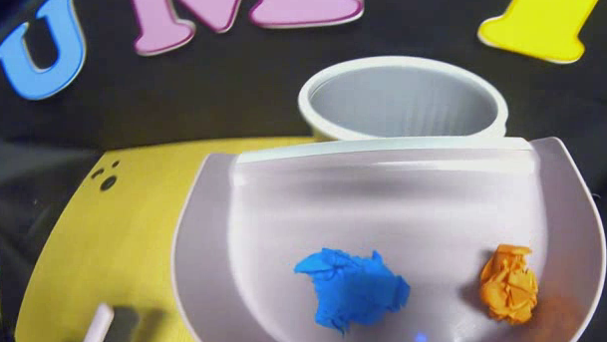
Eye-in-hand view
<question>From the camera, how far is the open white bin at (400, 98)?
A: 168 cm
B: 85 cm
C: 43 cm</question>
<answer>C</answer>
<question>Where along the depth axis is the spot at pixel (240, 78), counting from the camera?
A: 106 cm
B: 53 cm
C: 27 cm</question>
<answer>B</answer>
<question>Tell me how far into the scene the spot at pixel (407, 16) sits, measured from the camera.
A: 23 cm
B: 37 cm</question>
<answer>B</answer>
<question>what is distance between the open white bin at (400, 98) and the spot at pixel (407, 16)
A: 14 cm
B: 7 cm</question>
<answer>A</answer>
